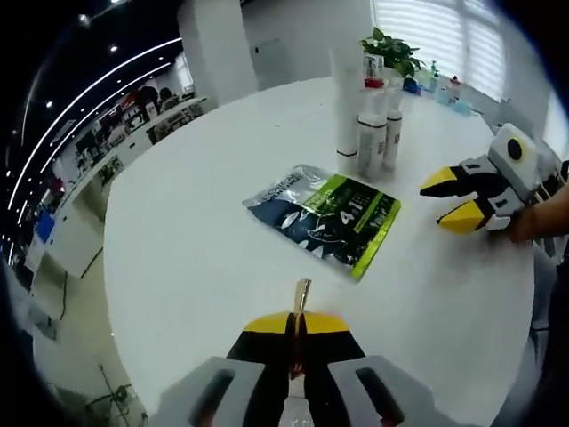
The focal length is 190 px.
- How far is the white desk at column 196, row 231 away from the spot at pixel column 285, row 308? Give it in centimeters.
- 14.7 cm.
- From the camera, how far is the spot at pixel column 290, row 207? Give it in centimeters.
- 20.6 cm.
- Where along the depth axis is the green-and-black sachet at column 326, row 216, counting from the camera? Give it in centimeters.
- 19.1 cm.
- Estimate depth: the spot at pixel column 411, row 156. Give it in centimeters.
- 25.2 cm.
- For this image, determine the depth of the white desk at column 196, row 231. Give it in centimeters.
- 21.1 cm.
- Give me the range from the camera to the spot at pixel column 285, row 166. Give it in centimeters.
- 26.6 cm.
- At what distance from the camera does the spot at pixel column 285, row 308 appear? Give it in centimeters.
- 13.9 cm.
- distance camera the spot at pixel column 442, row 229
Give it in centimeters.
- 15.9 cm.
